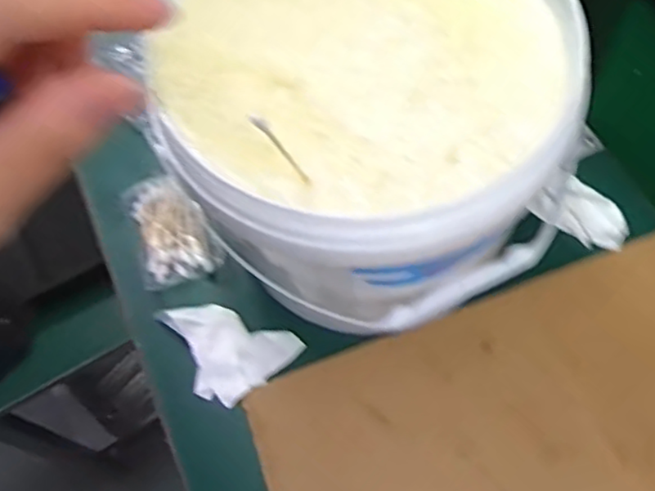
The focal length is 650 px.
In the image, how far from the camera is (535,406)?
1.371 feet

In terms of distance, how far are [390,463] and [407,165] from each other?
0.659ft

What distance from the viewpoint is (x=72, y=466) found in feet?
3.780

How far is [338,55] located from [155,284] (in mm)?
229

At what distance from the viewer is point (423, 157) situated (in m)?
0.327

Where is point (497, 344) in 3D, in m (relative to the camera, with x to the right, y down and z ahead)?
(0.116, 0.067, 0.438)

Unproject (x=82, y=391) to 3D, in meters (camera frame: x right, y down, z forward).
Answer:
(-0.382, 0.229, 1.051)

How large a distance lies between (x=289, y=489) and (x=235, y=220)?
18.7cm

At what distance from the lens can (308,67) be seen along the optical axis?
0.356 metres

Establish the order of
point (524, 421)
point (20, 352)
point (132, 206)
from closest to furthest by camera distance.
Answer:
point (524, 421)
point (132, 206)
point (20, 352)

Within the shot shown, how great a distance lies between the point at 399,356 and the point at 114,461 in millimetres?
901

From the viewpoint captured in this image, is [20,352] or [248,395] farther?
[20,352]

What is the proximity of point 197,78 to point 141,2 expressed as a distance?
0.596ft

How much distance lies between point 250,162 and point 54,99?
0.166 metres

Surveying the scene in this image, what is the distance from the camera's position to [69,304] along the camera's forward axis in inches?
29.35

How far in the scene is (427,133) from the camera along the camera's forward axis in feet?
1.093

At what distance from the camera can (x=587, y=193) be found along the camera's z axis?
0.486 meters

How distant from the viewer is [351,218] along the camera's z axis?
29.3 cm

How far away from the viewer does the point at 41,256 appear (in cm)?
78.8

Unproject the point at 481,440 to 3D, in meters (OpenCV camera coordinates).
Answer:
(0.099, 0.126, 0.415)

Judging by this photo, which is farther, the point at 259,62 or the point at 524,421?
the point at 524,421

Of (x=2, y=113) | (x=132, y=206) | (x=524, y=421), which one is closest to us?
(x=2, y=113)

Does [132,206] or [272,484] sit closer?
[272,484]
